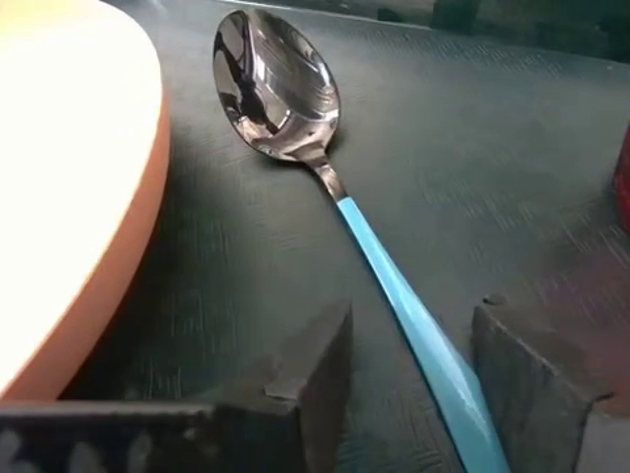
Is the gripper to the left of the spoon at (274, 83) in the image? No.
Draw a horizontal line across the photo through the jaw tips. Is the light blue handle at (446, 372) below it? Yes.
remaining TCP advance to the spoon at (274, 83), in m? 0.072 m.
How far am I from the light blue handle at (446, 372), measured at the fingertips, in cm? 1.6 cm.
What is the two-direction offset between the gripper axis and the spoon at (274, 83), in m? 0.047 m to the left, 0.056 m up.
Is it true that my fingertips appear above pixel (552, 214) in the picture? No.
